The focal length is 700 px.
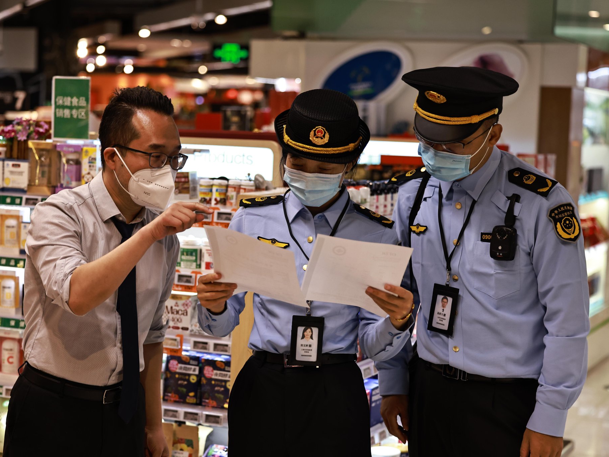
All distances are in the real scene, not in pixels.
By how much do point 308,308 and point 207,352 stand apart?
1.44m

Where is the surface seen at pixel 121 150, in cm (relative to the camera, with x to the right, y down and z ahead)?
(-58, -25, 222)

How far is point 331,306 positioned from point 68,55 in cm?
1731

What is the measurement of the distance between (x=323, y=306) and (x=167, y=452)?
866mm

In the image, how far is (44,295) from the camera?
216cm

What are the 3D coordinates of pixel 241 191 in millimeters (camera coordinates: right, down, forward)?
(-316, -186, 3517)

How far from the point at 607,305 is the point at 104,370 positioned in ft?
23.6

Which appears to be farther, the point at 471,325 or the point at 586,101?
the point at 586,101

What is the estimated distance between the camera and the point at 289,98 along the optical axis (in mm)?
8741

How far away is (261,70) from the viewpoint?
8714 millimetres

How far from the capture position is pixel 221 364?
354 centimetres

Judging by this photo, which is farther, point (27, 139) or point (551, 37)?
point (551, 37)

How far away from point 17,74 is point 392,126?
520 inches

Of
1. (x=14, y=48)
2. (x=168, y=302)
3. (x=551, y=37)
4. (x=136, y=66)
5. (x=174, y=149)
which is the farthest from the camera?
(x=136, y=66)

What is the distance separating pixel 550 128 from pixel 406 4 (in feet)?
7.15

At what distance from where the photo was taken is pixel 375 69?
8196mm

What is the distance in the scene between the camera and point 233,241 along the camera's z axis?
6.35 ft

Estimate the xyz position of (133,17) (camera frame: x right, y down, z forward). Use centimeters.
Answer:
(-465, -576, 1917)

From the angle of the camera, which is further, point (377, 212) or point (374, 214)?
point (377, 212)

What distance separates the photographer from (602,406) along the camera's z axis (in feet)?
21.2

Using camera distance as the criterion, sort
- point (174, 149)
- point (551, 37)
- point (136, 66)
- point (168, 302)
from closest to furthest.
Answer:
point (174, 149), point (168, 302), point (551, 37), point (136, 66)

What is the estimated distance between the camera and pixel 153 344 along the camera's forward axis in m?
2.50

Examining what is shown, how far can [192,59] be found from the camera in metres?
23.9
